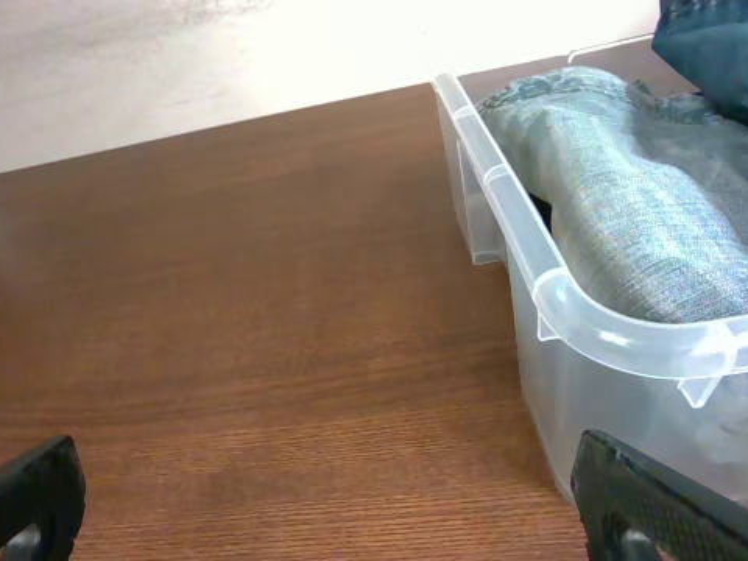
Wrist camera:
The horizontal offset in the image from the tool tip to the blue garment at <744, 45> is 179mm right.
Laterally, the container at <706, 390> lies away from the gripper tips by 91mm right.
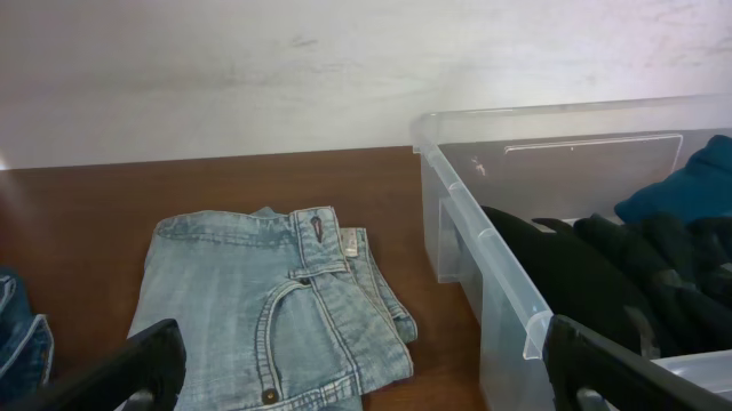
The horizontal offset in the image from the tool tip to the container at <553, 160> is 189mm right.
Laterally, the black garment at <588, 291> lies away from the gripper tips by 146mm right.
